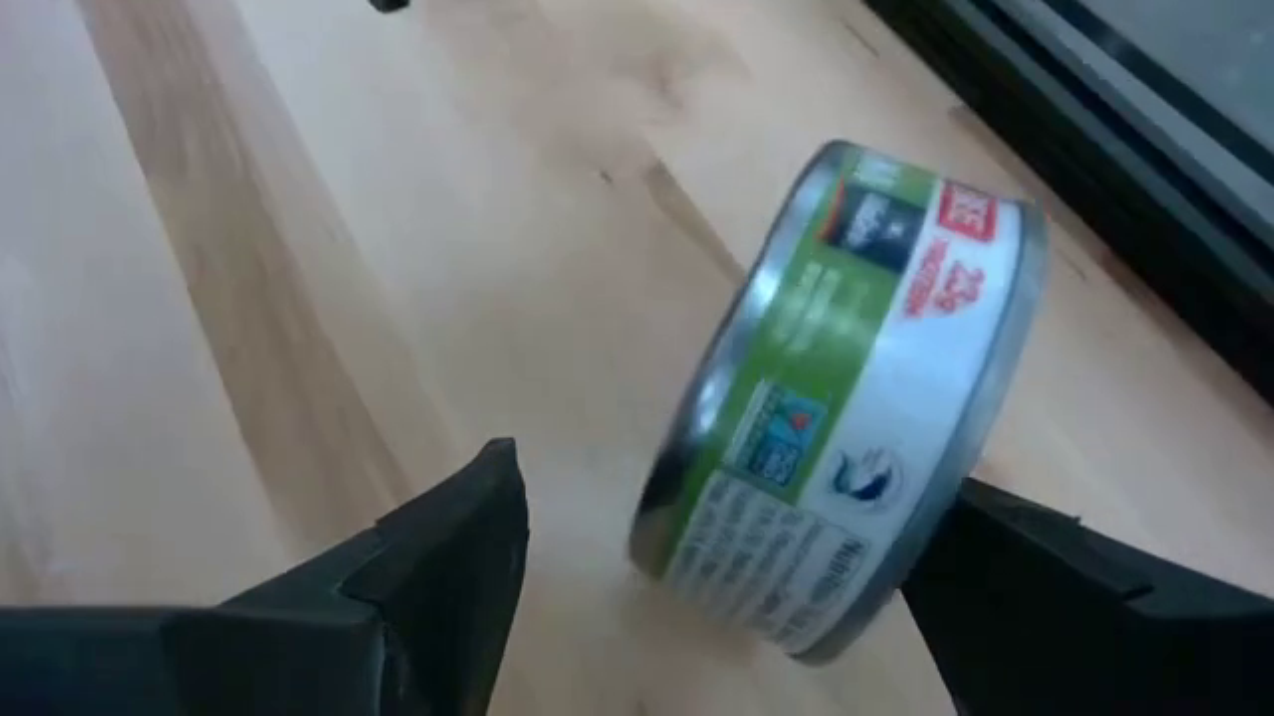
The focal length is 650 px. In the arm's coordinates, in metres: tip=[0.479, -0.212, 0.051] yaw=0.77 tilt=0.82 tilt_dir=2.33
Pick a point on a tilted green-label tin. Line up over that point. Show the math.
Tilted green-label tin: at (847, 398)
Where the gripper would land: (708, 473)
Error right in the image: about 0.013 m
Error up in the image: about -0.002 m
Image right, in the arm's axes = (cos(yaw), sin(yaw)) = (cos(0.77), sin(0.77)) = (0.718, 0.696)
Image up, in the arm's axes = (-sin(yaw), cos(yaw)) = (-0.696, 0.718)
Move = error right * image right + error up * image up = 0.013 * (0.718, 0.696) + (-0.002) * (-0.696, 0.718) = (0.011, 0.008) m
New position = tip + move = (0.479, -0.212) + (0.011, 0.008) = (0.490, -0.204) m
Distance to move = sqrt(0.011^2 + 0.008^2) = 0.014 m
Lined up before moving (within 0.02 m)? 0.014 < 0.02, so yes
